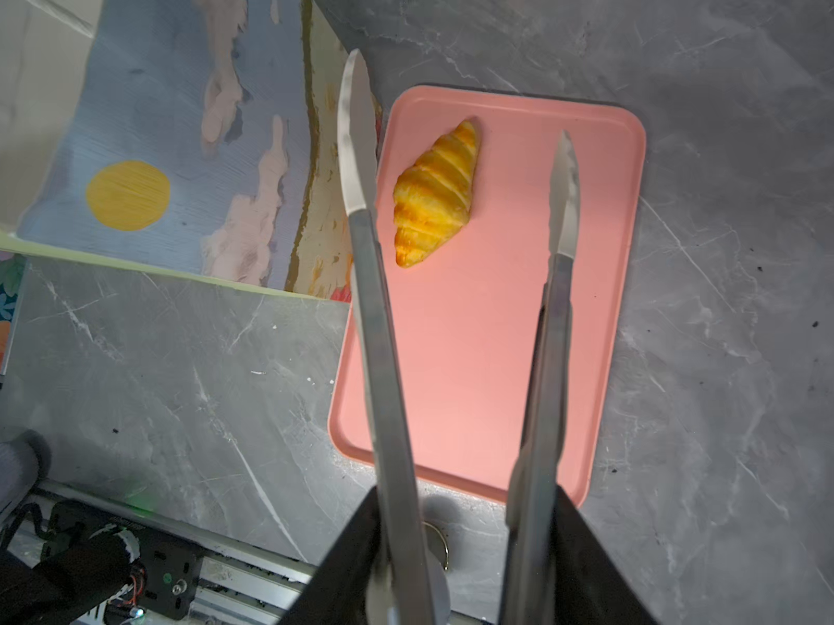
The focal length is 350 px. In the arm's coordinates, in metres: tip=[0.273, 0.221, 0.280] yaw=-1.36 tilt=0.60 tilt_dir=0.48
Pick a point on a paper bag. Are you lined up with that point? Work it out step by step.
Paper bag: at (168, 162)
Spot straight below the gripper: (460, 502)
Gap right in the picture ≈ -0.147 m
Gap up in the picture ≈ 0.120 m
Picture right, in the arm's axes = (cos(yaw), sin(yaw)) = (cos(-1.36), sin(-1.36)) = (0.209, -0.978)
Picture up, in the arm's axes = (-sin(yaw), cos(yaw)) = (0.978, 0.209)
Move = gap right × picture right + gap up × picture up = -0.147 × (0.209, -0.978) + 0.120 × (0.978, 0.209) = (0.087, 0.169) m
Target = tip + move = (0.273, 0.221) + (0.087, 0.169) = (0.360, 0.390) m
Length of the move = √(0.087² + 0.169²) = 0.190 m
Lined up (within 0.02 m)? 0.190 ≥ 0.02, so no
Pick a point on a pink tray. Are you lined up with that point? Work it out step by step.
Pink tray: at (482, 351)
Spot straight below the gripper: (460, 502)
Gap right in the picture ≈ -0.025 m (measured in the arm's xy plane; from this camera angle, the point appears right of the landing spot)
Gap up in the picture ≈ 0.032 m
Picture right, in the arm's axes = (cos(yaw), sin(yaw)) = (cos(-1.36), sin(-1.36)) = (0.209, -0.978)
Picture up, in the arm's axes = (-sin(yaw), cos(yaw)) = (0.978, 0.209)
Move = gap right × picture right + gap up × picture up = -0.025 × (0.209, -0.978) + 0.032 × (0.978, 0.209) = (0.026, 0.031) m
Target = tip + move = (0.273, 0.221) + (0.026, 0.031) = (0.299, 0.252) m
Length of the move = √(0.026² + 0.031²) = 0.040 m
Lined up (within 0.02 m)? 0.040 ≥ 0.02, so no
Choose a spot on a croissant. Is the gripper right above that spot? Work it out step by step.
Croissant: at (436, 194)
Spot straight below the gripper: (460, 502)
Gap right in the picture ≈ -0.061 m
Gap up in the picture ≈ 0.170 m
Picture right, in the arm's axes = (cos(yaw), sin(yaw)) = (cos(-1.36), sin(-1.36)) = (0.209, -0.978)
Picture up, in the arm's axes = (-sin(yaw), cos(yaw)) = (0.978, 0.209)
Move = gap right × picture right + gap up × picture up = -0.061 × (0.209, -0.978) + 0.170 × (0.978, 0.209) = (0.154, 0.095) m
Target = tip + move = (0.273, 0.221) + (0.154, 0.095) = (0.427, 0.316) m
Length of the move = √(0.154² + 0.095²) = 0.181 m
Lined up (within 0.02 m)? 0.181 ≥ 0.02, so no
